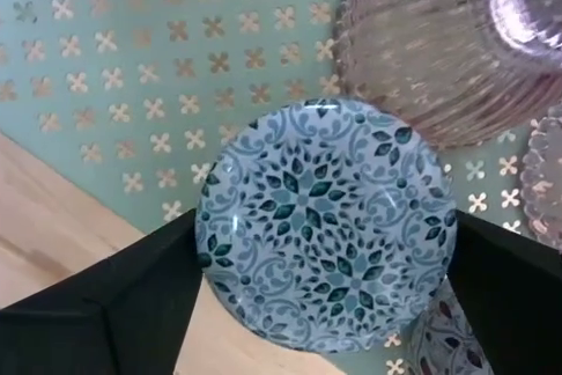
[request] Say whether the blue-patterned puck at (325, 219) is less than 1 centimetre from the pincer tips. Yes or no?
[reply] no
